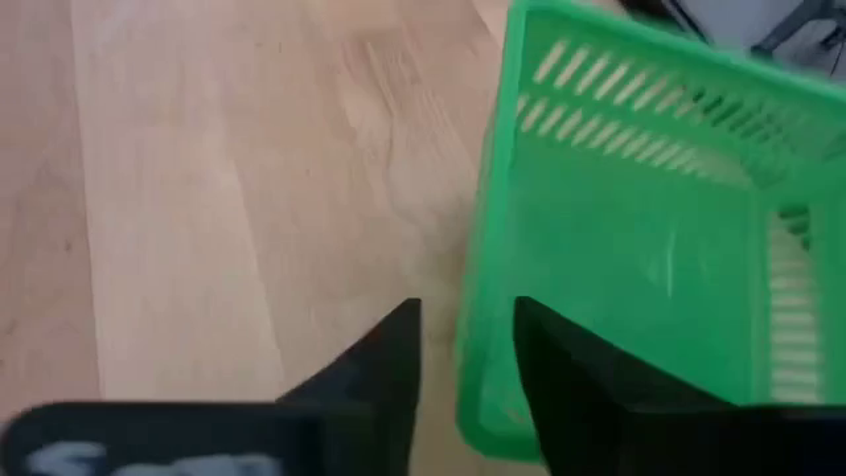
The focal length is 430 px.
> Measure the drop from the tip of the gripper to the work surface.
1.4 inches
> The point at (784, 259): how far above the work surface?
0.8 inches
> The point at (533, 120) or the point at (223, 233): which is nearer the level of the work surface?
the point at (223, 233)
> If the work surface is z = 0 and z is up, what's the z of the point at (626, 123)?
1.5 inches
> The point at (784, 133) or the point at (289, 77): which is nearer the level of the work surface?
the point at (289, 77)
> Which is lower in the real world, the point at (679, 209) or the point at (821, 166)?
the point at (679, 209)
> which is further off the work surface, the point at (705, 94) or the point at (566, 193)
the point at (705, 94)
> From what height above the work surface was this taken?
5.3 inches
